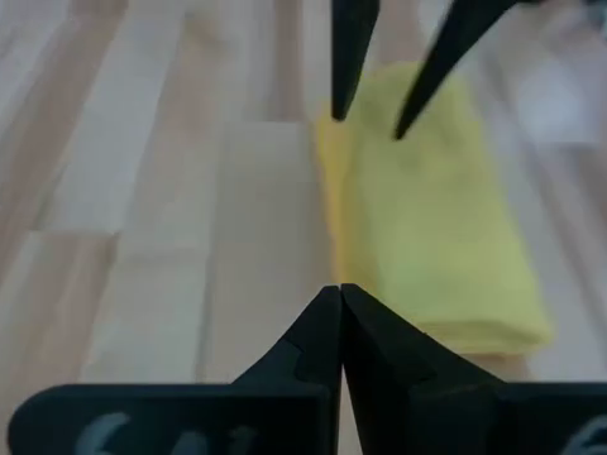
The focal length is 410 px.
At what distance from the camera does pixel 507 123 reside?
0.249 metres

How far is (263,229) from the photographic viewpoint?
19.6 centimetres

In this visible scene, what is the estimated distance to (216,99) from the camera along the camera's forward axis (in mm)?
250

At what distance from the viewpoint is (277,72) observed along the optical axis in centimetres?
26.7

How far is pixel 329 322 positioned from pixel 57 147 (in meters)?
0.208

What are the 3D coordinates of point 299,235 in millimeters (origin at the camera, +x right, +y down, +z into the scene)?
(-2, 4, 195)

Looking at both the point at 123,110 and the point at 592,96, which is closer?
the point at 123,110

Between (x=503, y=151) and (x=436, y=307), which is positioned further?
(x=503, y=151)

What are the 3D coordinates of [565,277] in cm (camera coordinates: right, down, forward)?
(12.1, 2.3, 18.8)

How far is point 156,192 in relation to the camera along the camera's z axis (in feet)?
0.677

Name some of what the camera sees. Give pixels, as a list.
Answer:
- folded yellow towel [435, 234]

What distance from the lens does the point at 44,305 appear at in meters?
0.169

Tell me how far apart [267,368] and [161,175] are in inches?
6.81

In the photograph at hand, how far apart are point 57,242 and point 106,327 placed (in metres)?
0.053

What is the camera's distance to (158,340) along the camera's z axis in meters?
0.163

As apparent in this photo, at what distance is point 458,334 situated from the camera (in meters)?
0.149

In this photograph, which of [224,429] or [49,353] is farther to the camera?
[49,353]

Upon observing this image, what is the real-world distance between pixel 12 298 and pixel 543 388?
7.81 inches
